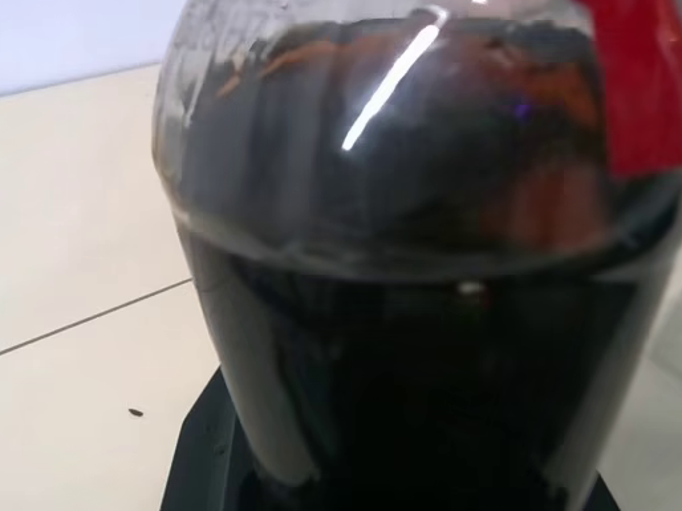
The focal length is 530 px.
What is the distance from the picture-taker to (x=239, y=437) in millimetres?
66

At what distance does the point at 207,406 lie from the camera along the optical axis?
7.2 centimetres

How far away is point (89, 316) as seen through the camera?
21.5cm

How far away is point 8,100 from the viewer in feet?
1.532

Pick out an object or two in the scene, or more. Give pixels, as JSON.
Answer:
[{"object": "red label strip", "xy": [628, 55]}, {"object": "small clear plastic bottle", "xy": [430, 266]}]
